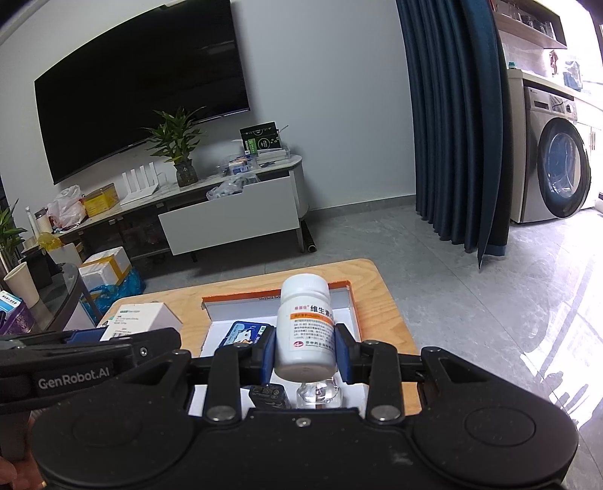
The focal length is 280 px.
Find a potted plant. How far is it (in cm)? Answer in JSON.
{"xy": [179, 151], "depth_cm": 118.9}
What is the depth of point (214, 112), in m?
1.258
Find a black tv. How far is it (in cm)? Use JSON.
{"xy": [140, 98], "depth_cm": 113.7}
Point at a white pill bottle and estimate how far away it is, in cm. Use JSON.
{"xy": [306, 328], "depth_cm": 12.5}
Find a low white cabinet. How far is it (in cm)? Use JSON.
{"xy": [230, 222], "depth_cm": 116.6}
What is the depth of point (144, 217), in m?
1.262
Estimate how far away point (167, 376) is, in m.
0.070
